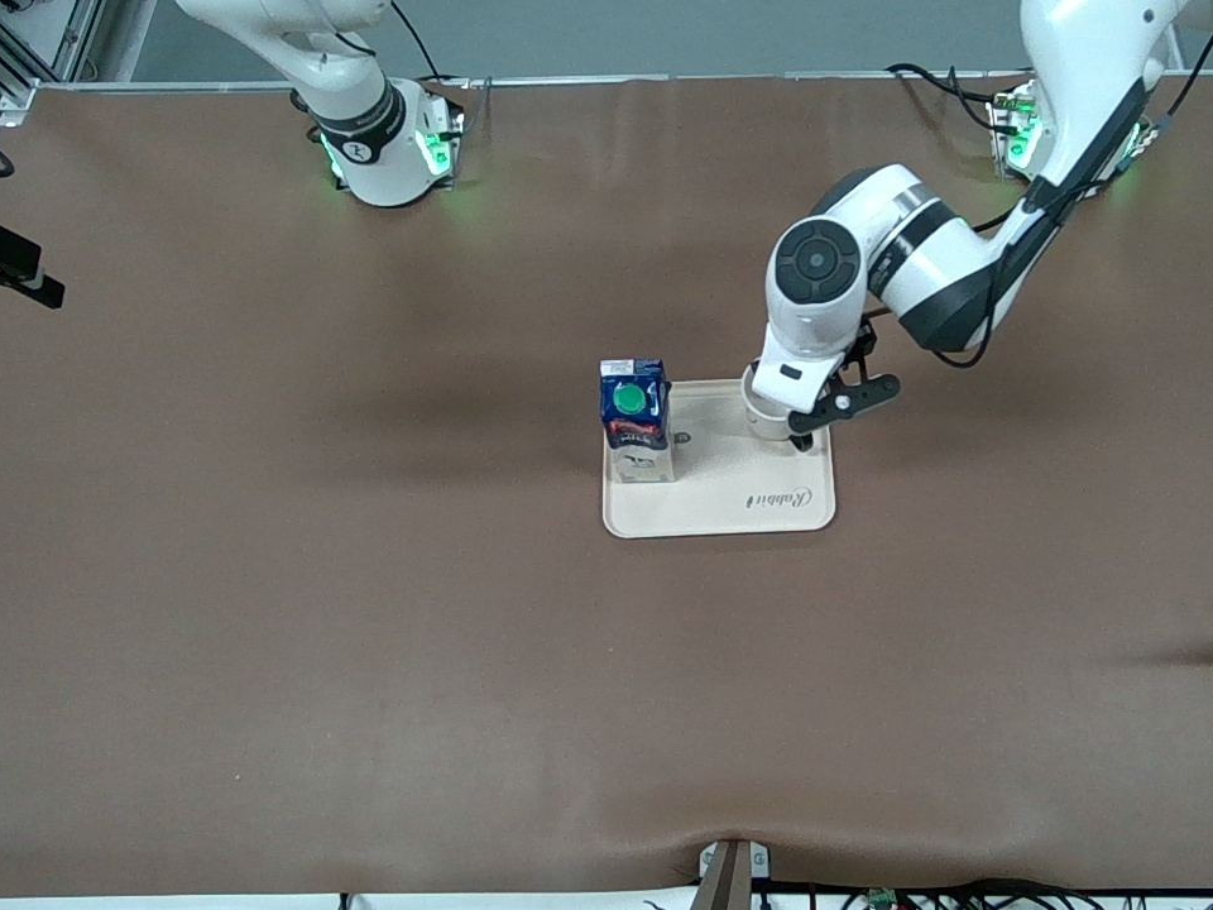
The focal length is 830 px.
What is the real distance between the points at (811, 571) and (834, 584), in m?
0.033
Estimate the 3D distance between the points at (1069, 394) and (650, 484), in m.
0.590
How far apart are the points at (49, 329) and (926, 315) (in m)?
1.273
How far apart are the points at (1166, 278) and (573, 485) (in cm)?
90.5
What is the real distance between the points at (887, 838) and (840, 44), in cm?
219.0
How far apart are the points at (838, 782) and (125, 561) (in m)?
0.961
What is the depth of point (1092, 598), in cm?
105.5
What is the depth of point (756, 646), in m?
1.040
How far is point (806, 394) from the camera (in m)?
0.794
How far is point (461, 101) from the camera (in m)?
1.344
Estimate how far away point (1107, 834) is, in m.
0.958
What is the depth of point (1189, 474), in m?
1.108
